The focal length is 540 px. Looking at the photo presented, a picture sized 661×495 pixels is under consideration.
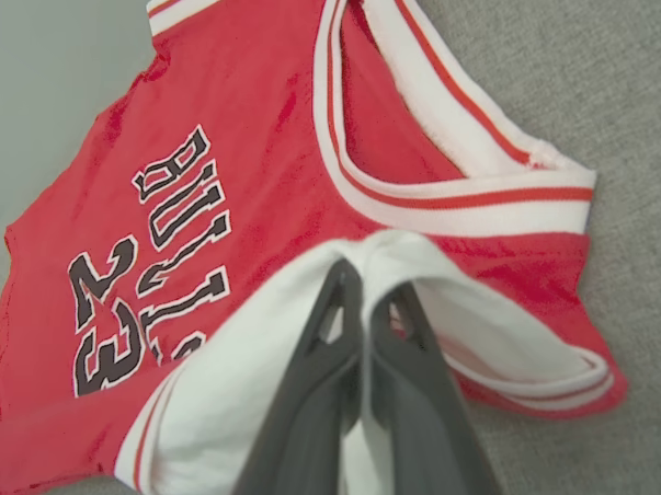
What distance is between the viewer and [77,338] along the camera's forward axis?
1.082ft

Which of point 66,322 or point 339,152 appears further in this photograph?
point 66,322

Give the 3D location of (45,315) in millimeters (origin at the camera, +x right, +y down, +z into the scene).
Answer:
(-197, 47, 380)

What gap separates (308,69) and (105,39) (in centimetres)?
66.7

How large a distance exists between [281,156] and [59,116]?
0.818 m

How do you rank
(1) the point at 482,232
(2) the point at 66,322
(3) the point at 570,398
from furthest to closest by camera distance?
(2) the point at 66,322
(1) the point at 482,232
(3) the point at 570,398

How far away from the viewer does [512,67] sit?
0.166 metres

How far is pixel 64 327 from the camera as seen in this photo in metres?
0.350

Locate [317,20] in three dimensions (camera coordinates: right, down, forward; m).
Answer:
(-0.006, -0.097, 0.227)

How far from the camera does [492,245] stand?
15.1cm

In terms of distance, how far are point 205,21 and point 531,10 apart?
0.650ft

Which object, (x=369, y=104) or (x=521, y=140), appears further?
(x=369, y=104)

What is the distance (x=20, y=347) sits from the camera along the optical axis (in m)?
0.403

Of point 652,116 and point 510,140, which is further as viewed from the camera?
point 510,140

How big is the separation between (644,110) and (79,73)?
858mm

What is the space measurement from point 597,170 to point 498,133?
0.101 ft

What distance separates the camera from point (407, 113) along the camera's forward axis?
0.600 ft

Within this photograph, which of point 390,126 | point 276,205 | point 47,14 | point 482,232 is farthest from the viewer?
point 47,14

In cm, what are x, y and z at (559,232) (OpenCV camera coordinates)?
(6.1, -0.4, 14.2)

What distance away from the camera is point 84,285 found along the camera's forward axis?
337mm

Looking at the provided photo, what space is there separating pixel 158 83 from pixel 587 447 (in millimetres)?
305

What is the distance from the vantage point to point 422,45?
0.610ft

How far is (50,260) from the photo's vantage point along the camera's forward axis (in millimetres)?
397
